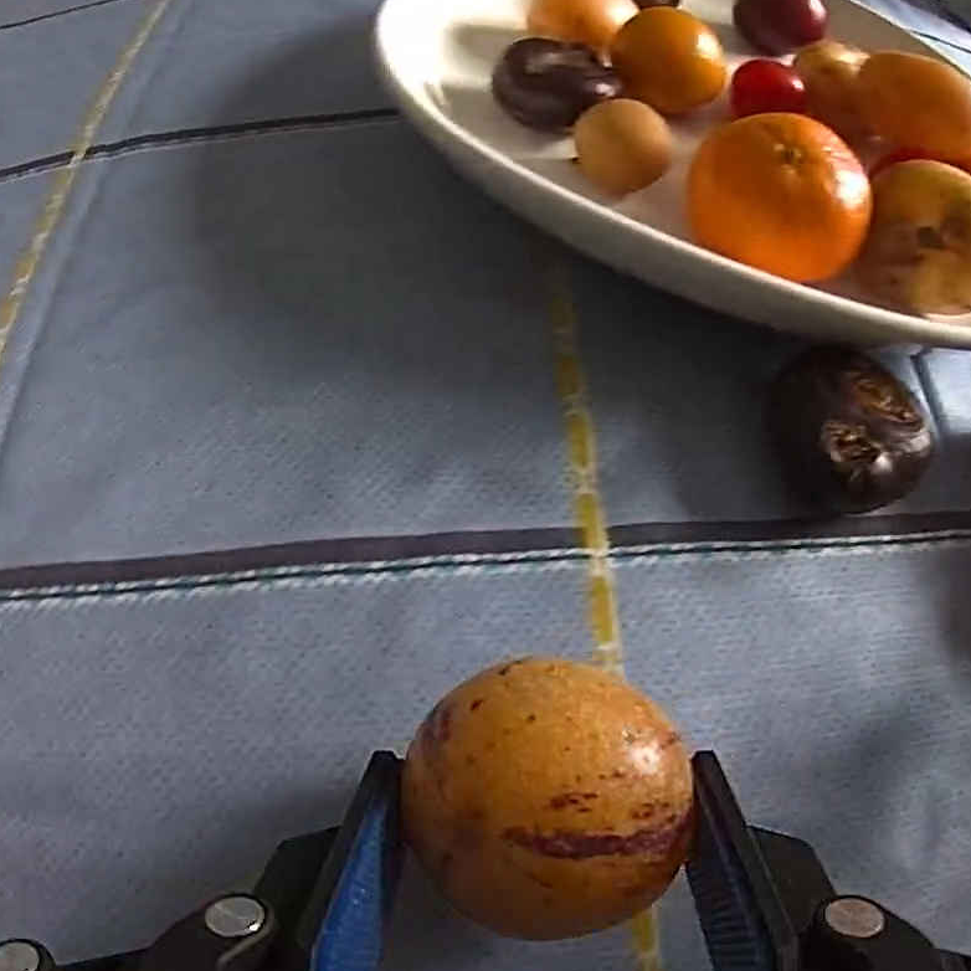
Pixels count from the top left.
If someone dragged the yellow speckled fruit at (x=541, y=777) to the white plate at (x=445, y=26), would that drag bring the object closer to the camera or farther from it?

Farther

With the gripper camera view in mind, would the yellow speckled fruit at (x=541, y=777) be wider than 70 mm? Reply YES or NO.

NO

To be placed on the white plate at (x=445, y=26), does the yellow speckled fruit at (x=541, y=777) have to go down or up in the frame?

Up

